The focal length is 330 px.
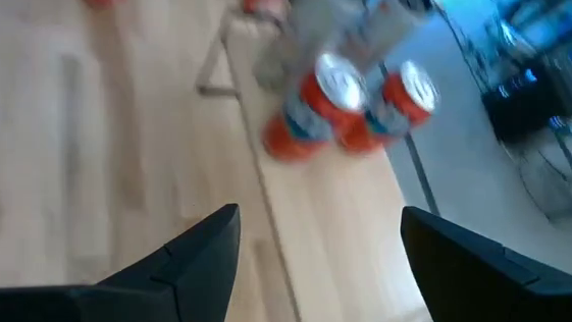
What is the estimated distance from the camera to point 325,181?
1.291ft

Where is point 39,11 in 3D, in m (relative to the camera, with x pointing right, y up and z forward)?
(-0.345, 0.209, 0.470)

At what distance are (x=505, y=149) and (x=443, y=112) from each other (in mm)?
694

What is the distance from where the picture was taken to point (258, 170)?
0.367 m

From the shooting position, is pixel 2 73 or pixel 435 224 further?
pixel 2 73

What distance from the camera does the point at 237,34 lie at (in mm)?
420

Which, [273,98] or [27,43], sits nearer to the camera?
[273,98]

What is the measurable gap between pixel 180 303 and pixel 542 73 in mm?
3055

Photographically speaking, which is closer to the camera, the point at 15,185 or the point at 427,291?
the point at 427,291

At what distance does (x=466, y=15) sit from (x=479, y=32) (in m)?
0.217

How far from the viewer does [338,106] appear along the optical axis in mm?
278

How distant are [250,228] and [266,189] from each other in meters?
0.152

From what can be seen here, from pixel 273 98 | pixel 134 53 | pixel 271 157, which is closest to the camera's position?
pixel 271 157

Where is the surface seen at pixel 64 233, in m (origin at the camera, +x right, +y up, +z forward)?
(-0.254, -0.084, 0.386)

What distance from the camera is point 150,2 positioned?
0.559 metres

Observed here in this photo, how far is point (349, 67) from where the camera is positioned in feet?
0.983

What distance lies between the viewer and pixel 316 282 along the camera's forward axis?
13.36 inches

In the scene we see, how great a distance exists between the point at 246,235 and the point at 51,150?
0.269 m

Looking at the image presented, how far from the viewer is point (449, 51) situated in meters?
2.746

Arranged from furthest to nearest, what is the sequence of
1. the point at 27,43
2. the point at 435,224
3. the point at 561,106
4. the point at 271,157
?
the point at 561,106 → the point at 27,43 → the point at 271,157 → the point at 435,224

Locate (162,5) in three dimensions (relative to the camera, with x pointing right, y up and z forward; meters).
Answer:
(-0.210, 0.265, 0.568)

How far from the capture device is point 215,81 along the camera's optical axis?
55.8 centimetres

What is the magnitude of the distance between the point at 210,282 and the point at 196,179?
417 mm
